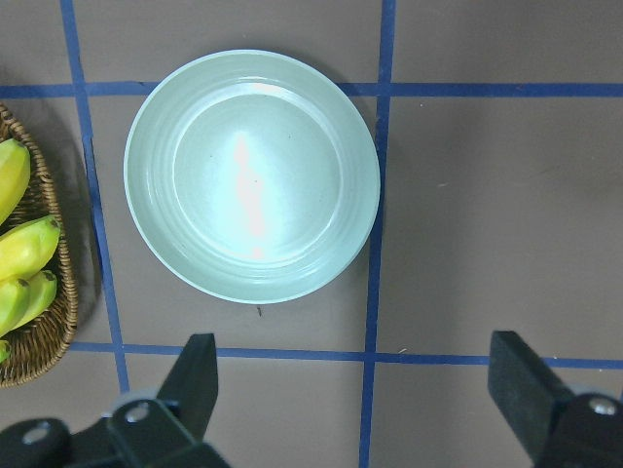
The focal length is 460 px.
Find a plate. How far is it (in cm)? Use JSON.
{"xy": [251, 180], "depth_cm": 36.7}
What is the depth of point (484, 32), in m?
0.329
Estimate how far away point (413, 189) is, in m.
0.368
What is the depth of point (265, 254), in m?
0.383
